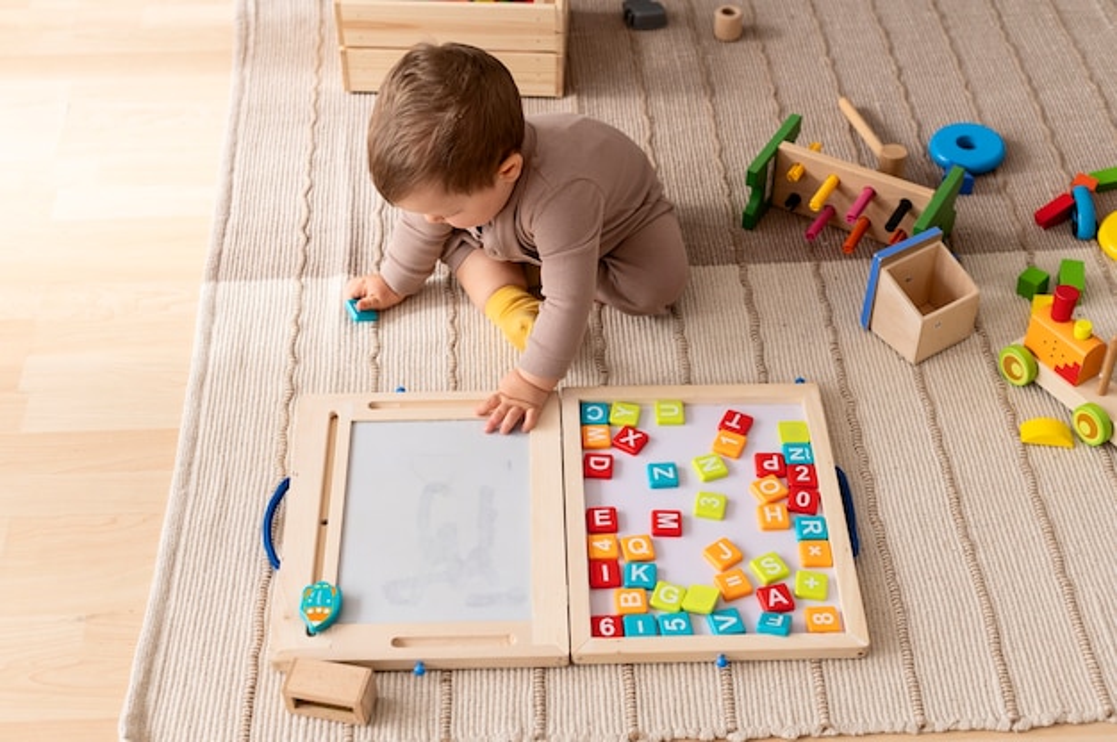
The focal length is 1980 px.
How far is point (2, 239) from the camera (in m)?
2.512
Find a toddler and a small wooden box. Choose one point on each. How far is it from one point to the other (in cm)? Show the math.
Toddler: pixel (516, 216), depth ≈ 216.5 cm
Small wooden box: pixel (919, 298), depth ≈ 239.6 cm
Offset across the image ≈ 49.1 cm
Depth offset = 239.6 - 216.5 = 23.1 cm
Straight-line distance = √(offset across the image² + depth offset²) = √(49.1² + 23.1²) = 54.3 cm
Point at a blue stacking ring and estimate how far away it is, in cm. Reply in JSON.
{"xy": [968, 148], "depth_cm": 258.6}
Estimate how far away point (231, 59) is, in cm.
277.6
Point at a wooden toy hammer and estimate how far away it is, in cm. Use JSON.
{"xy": [882, 152], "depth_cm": 250.6}
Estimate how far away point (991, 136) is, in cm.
258.8
